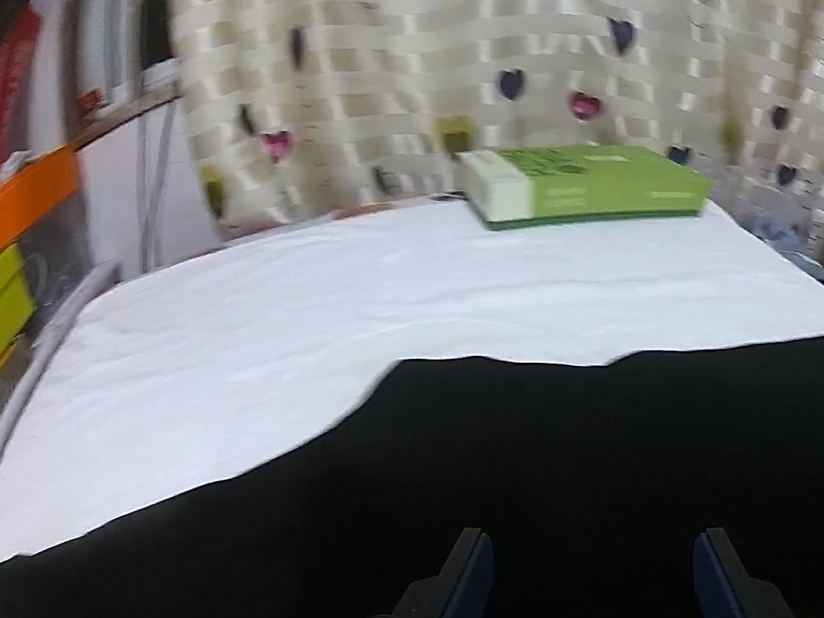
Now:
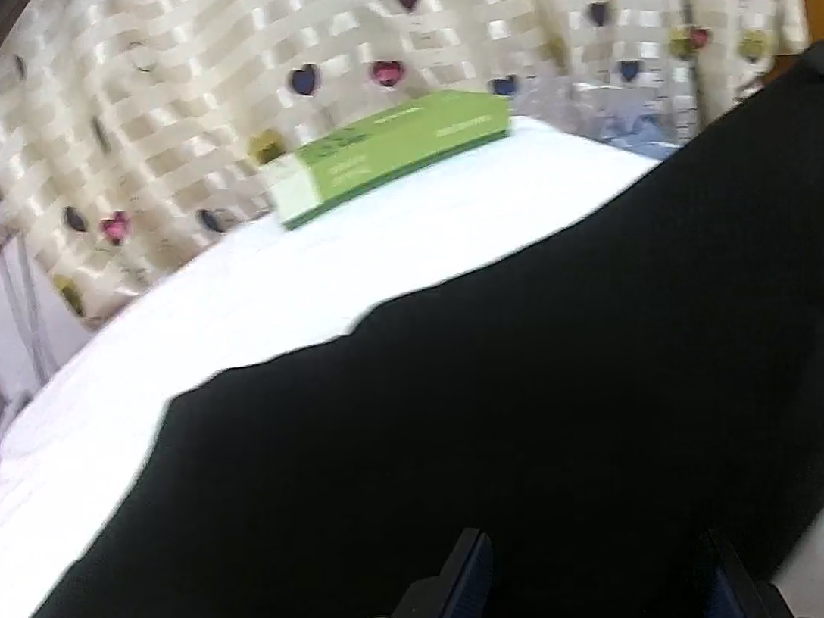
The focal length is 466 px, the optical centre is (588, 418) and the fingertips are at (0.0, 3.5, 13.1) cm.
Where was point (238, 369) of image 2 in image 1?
[489, 360]
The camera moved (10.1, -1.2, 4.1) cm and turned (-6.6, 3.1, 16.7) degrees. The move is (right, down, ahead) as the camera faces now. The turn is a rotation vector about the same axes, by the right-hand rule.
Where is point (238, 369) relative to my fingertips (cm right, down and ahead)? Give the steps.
Match in image 1: (489, 360)
Lens distortion: too large to triangulate
Depth ≈ 18.3 cm
Right of the camera ≈ -17.4 cm
Down from the camera ≈ -2.5 cm
Offset = (right, down, depth) - fingertips = (-17.4, -2.5, 18.3) - (0.0, 3.5, 13.1) = (-17.4, -6.0, 5.2) cm
Between the fingers? no
